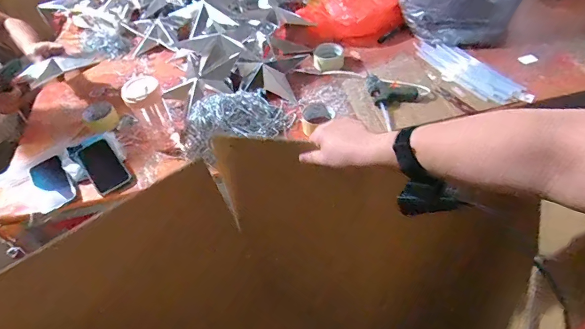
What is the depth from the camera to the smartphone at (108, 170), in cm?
89.1
